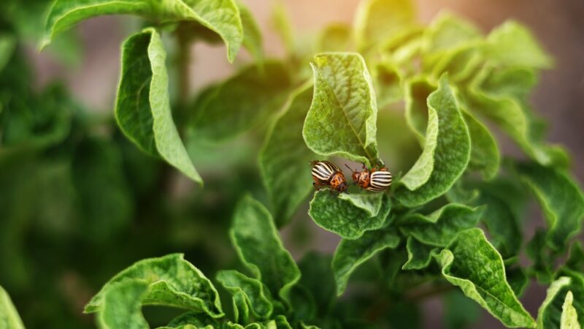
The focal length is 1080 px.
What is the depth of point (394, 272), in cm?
28.8
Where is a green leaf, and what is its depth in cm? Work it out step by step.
Position in the image: (149, 101)
Endpoints: (131, 36), (194, 180)
Apparent span = sqrt((194 - 131)^2 + (180 - 36)^2) = 157 px
True span: about 4.2 cm
Depth = focal length * true span / apparent span = 1080 * 4.2 / 157 = 28.9 cm
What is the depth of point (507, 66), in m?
0.349
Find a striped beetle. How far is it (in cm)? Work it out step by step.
Position in the image: (372, 178)
Endpoints: (351, 175), (390, 180)
Apparent span = sqrt((390 - 351)^2 + (180 - 175)^2) = 39 px
True span: about 1.0 cm
Depth = focal length * true span / apparent span = 1080 * 1.0 / 39 = 27.7 cm
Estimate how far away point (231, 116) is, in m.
0.337
